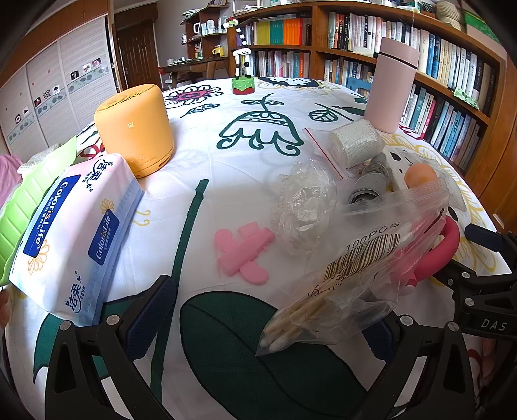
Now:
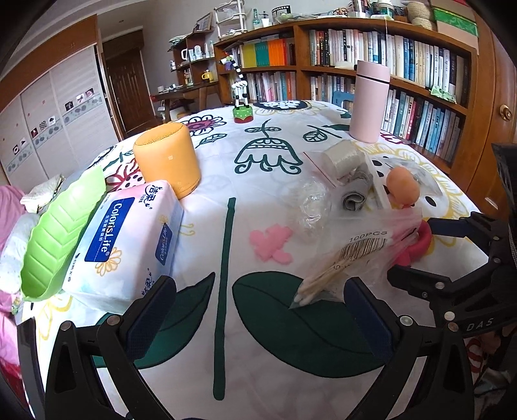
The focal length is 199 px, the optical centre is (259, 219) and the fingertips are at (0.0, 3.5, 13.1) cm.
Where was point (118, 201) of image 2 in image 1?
[66, 179]
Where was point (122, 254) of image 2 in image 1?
[49, 250]
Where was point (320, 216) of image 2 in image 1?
[317, 221]
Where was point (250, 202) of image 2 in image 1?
[226, 186]
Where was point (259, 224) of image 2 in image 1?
[231, 220]
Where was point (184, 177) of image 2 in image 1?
[149, 150]
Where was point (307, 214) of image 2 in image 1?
[297, 216]
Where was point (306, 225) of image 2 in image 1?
[293, 232]
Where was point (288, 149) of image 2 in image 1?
[288, 125]
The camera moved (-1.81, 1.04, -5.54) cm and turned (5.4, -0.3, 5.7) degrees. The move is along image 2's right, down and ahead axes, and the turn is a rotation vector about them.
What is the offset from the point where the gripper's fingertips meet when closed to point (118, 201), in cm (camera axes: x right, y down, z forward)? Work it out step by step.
In image 1: (66, 179)
Lens distortion: too large to triangulate
Estimated depth ≈ 15.8 cm
Right of the camera ≈ -13.7 cm
Down from the camera ≈ -1.7 cm
From the fingertips = (right, down, depth) − fingertips = (-13.7, -1.7, 15.8) − (0.0, 3.5, 13.1) = (-13.7, -5.2, 2.7) cm
Would the fingertips close on that exact spot? no
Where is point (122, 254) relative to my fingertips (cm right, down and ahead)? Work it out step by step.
In image 1: (49, 250)
Lens distortion: too large to triangulate
Estimated depth ≈ 11.7 cm
Right of the camera ≈ -9.8 cm
Down from the camera ≈ 2.5 cm
From the fingertips = (right, down, depth) − fingertips = (-9.8, 2.5, 11.7) − (0.0, 3.5, 13.1) = (-9.8, -1.0, -1.4) cm
Would the fingertips close on that exact spot? no
